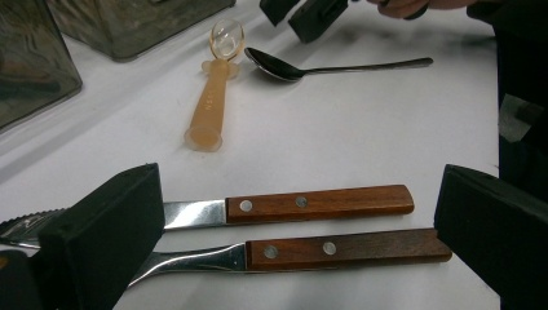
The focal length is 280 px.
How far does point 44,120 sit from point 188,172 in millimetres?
94

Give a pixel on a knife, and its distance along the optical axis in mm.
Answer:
(317, 200), 142 mm

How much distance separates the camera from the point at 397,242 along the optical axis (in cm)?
13.2

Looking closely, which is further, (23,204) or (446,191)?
(23,204)

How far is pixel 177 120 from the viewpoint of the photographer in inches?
7.04

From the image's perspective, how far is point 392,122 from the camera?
20.6 cm

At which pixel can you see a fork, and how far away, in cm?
(343, 248), 12.7 cm

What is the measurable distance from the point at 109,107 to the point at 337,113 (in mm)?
154

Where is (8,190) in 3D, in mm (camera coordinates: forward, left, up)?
(135, 129, -17)

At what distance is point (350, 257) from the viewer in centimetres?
12.5

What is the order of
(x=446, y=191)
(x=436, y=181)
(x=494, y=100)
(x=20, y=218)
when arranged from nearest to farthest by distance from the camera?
(x=446, y=191)
(x=20, y=218)
(x=436, y=181)
(x=494, y=100)

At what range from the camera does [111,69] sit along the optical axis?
0.202m

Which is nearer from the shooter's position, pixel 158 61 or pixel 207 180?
pixel 207 180

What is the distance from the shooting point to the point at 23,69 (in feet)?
0.493

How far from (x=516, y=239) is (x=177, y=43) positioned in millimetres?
245

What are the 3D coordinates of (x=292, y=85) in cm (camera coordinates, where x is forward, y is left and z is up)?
(21.8, -1.4, 5.4)

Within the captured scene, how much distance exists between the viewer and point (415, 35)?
0.303 metres

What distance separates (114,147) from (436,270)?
0.598 ft

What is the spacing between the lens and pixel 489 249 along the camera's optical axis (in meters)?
0.067
